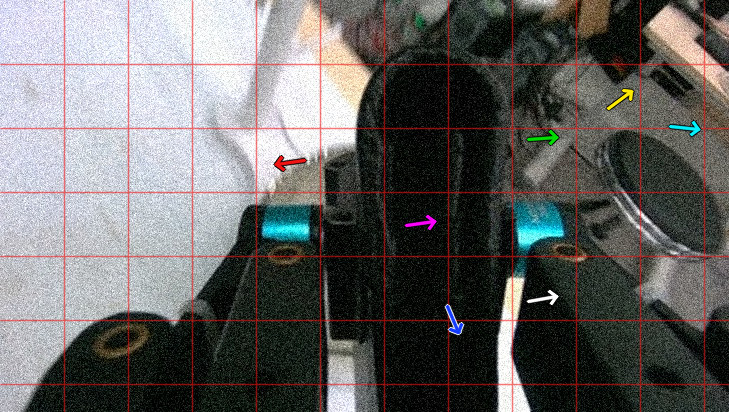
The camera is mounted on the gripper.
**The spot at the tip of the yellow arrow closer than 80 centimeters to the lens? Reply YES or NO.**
NO

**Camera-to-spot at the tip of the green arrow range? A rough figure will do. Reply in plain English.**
From the viewpoint of this photo, the spot at the tip of the green arrow is 169 centimeters away.

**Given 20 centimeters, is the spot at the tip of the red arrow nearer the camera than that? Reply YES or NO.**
NO

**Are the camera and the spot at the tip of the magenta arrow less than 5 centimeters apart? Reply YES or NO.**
NO

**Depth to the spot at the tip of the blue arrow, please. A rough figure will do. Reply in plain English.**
The z-distance from the camera to the spot at the tip of the blue arrow is 7 centimeters.

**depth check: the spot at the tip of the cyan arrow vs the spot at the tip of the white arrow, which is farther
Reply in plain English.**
Between the spot at the tip of the white arrow and the spot at the tip of the cyan arrow, the one that lies farther from the camera is the spot at the tip of the cyan arrow.

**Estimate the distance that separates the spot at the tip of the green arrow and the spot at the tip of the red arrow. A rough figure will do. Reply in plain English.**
The spot at the tip of the green arrow and the spot at the tip of the red arrow sit about 160 centimeters from each other.

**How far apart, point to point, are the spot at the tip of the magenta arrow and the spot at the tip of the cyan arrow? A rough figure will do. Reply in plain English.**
The spot at the tip of the cyan arrow lies at a distance from the spot at the tip of the magenta arrow of about 176 centimeters.

